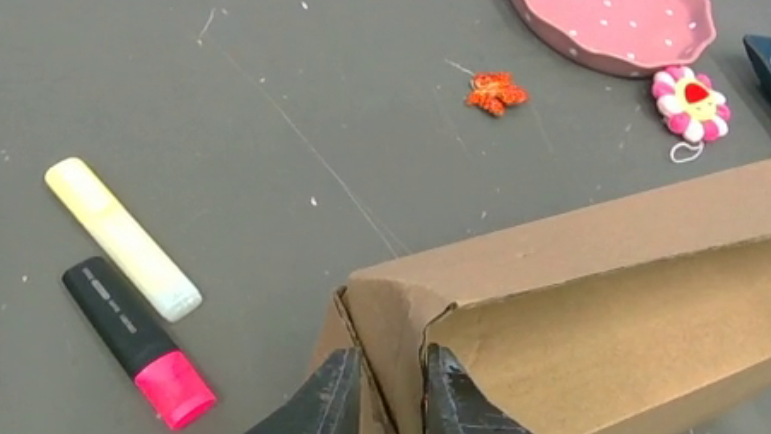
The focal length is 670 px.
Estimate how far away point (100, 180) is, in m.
0.394
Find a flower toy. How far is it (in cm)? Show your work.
Location: (694, 110)
Edges: (680, 67), (703, 145)
Apparent size = √((703 − 680)² + (145 − 67)²) = 81 px
Real size ≈ 6.7 cm
Distance from the camera = focal length × real size ÷ apparent size = 670 × 6.7 ÷ 81 = 55.4 cm
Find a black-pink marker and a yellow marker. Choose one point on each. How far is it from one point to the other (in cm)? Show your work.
Black-pink marker: pixel (159, 369), depth ≈ 32.8 cm
Yellow marker: pixel (101, 216), depth ≈ 36.6 cm
Difference across the image ≈ 9.1 cm
Depth difference = 36.6 − 32.8 = 3.8 cm
Straight-line distance = √(difference across the image² + depth difference²) = √(9.1² + 3.8²) = 9.9 cm
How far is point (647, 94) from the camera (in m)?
0.547
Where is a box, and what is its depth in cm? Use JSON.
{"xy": [614, 323], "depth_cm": 20.3}
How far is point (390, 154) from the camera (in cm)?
45.3
